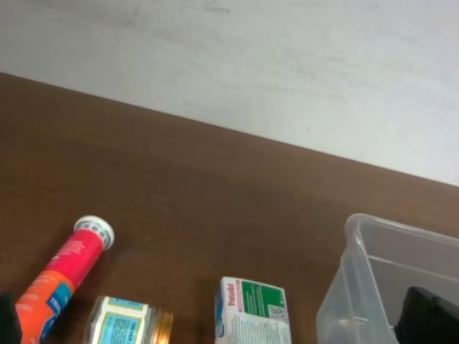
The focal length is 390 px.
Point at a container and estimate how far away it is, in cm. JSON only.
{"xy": [130, 326], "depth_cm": 23.9}
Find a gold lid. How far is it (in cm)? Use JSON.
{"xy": [159, 342], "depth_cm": 23.9}
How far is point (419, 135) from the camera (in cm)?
60.9
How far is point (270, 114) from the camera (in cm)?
61.2
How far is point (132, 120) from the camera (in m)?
0.57
